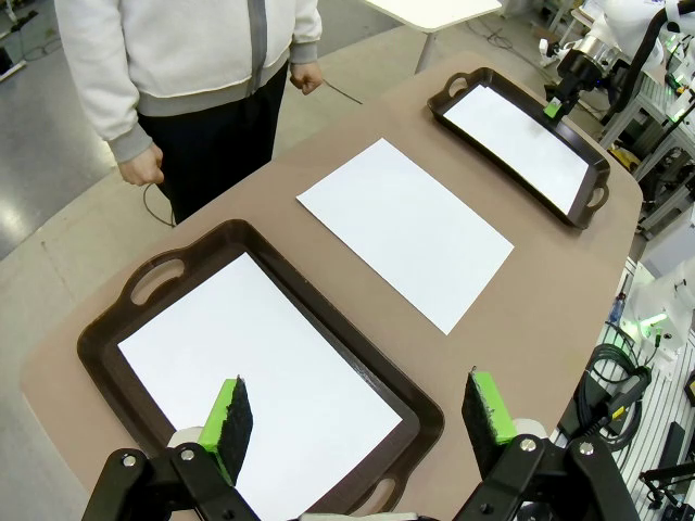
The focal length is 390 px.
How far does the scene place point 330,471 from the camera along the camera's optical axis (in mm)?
414

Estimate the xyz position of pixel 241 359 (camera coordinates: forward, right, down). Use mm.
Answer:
(456, -126, 114)

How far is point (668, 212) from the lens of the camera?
178.4cm

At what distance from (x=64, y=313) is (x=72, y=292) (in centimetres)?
9.0

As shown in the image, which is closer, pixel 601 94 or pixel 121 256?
pixel 121 256

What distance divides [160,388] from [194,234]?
0.708 ft

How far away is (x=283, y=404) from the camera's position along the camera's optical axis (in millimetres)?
441

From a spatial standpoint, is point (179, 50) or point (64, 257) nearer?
point (179, 50)

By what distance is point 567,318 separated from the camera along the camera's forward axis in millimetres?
569

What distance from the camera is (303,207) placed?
574mm

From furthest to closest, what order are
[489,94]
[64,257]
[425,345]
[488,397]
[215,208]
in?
[64,257], [489,94], [215,208], [425,345], [488,397]

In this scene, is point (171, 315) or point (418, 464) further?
point (171, 315)

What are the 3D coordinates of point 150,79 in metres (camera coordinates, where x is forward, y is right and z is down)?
(0.507, -0.301, -0.287)

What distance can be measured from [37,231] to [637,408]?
2197mm

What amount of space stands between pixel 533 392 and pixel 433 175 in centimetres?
38.8

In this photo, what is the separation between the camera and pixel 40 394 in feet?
1.258

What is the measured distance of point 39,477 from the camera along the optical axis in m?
0.966

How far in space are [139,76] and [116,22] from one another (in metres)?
0.108

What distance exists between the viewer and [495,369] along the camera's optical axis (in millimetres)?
511

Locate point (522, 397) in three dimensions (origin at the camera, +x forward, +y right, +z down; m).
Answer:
(0.497, 0.251, 0.187)

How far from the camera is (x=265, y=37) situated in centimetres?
55.1

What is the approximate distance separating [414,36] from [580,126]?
4.213ft

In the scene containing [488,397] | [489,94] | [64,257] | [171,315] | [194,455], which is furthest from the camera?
[64,257]
